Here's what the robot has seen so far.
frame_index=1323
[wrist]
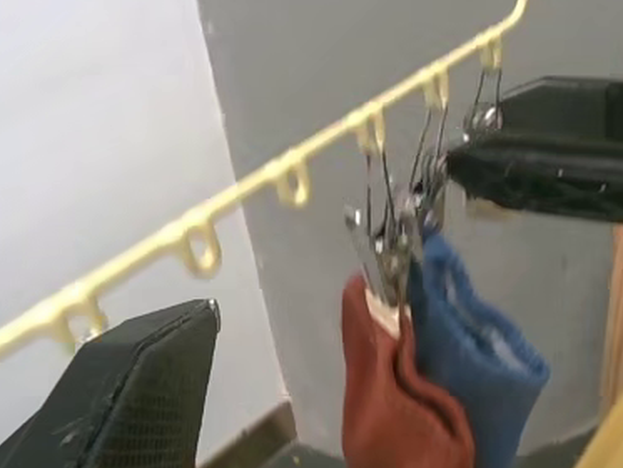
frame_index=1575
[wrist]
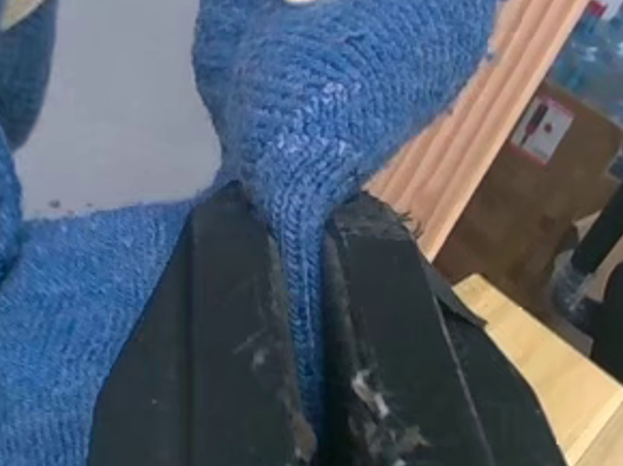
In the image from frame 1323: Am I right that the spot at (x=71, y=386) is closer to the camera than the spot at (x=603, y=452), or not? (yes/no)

yes

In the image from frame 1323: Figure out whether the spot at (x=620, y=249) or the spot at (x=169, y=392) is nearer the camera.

the spot at (x=169, y=392)

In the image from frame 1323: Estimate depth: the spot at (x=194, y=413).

0.096 m

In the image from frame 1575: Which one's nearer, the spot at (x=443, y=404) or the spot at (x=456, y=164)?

the spot at (x=443, y=404)

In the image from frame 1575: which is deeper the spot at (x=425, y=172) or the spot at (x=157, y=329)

the spot at (x=425, y=172)

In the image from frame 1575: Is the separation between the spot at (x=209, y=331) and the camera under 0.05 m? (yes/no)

no

